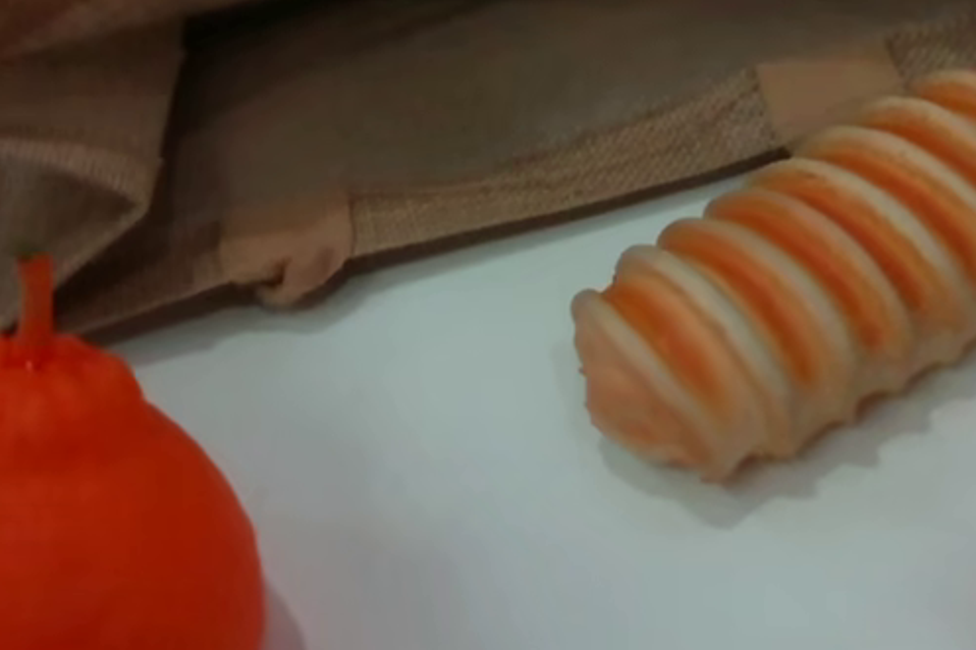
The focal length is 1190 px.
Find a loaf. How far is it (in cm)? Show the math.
Position in the image: (823, 303)
Edges: (776, 165), (910, 380)
Size in pixels = sqrt((910 - 776)^2 + (380 - 165)^2) = 253 px
Physical size ≈ 5.7 cm
Distance = focal length * physical size / size in pixels = 1190 * 5.7 / 253 = 26.8 cm
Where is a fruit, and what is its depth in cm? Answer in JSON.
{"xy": [28, 558], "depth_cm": 18.8}
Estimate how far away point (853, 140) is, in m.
0.28
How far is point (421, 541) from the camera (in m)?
0.26
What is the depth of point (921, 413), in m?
0.26
